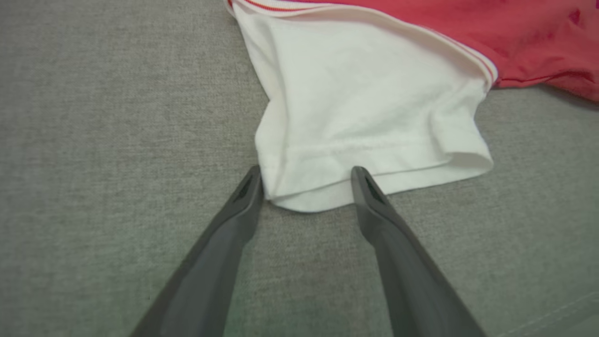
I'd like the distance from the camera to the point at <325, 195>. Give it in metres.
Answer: 0.099
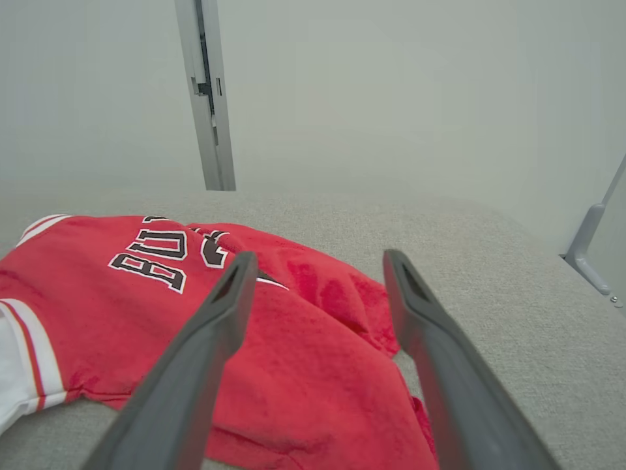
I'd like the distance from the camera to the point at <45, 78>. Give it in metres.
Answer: 0.679
